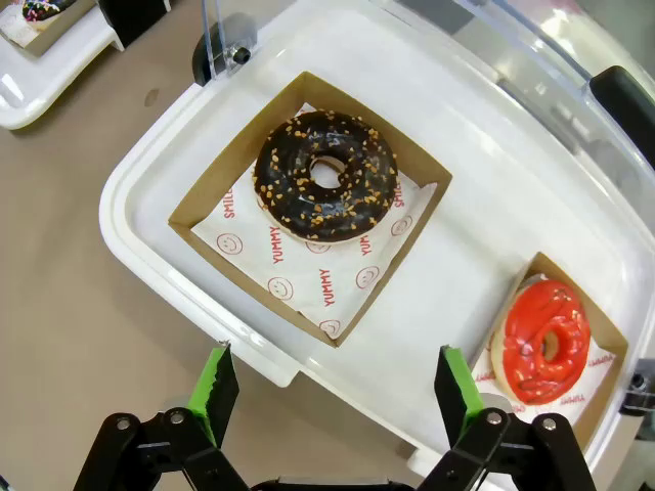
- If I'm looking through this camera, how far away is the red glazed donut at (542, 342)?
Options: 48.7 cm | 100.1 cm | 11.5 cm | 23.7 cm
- 23.7 cm
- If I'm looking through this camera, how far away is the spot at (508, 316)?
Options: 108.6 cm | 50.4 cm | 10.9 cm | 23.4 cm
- 23.4 cm
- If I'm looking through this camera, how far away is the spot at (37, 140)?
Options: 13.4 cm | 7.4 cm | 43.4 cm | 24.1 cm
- 24.1 cm
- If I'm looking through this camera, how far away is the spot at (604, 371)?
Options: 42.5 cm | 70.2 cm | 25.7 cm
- 25.7 cm
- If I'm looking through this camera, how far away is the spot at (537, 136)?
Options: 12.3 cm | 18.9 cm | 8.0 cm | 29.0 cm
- 29.0 cm
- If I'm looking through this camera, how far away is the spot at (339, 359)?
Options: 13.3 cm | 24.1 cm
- 24.1 cm
